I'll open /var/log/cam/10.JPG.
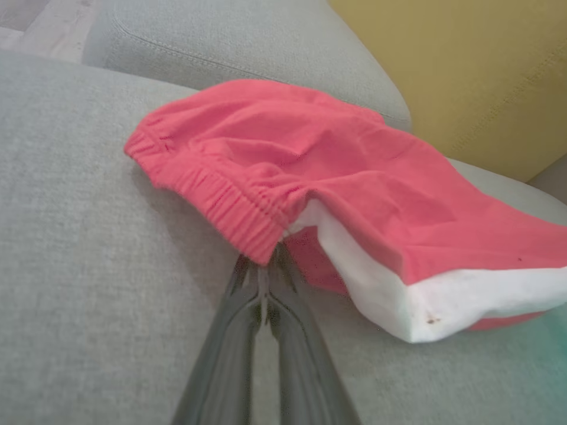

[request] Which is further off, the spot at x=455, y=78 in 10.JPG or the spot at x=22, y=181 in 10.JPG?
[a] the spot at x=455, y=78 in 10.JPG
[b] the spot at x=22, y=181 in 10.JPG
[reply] a
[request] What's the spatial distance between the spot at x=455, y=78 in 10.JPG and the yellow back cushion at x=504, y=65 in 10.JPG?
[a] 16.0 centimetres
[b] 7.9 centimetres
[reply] b
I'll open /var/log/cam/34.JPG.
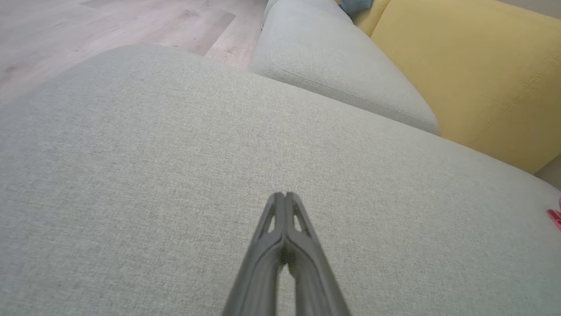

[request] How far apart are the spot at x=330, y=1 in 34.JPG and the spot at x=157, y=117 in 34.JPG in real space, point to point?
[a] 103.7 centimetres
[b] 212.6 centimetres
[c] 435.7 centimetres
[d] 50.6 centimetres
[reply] b
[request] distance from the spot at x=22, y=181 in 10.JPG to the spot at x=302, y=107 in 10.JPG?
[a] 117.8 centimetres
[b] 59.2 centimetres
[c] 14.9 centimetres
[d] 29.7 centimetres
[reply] c
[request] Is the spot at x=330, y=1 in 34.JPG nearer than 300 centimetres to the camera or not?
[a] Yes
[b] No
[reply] a
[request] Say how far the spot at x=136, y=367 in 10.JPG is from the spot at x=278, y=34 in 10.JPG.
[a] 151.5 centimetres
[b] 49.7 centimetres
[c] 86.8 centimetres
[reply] b
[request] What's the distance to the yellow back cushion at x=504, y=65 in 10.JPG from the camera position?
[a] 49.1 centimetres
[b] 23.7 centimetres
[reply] a
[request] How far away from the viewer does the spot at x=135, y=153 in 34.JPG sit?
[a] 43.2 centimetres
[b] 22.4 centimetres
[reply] b
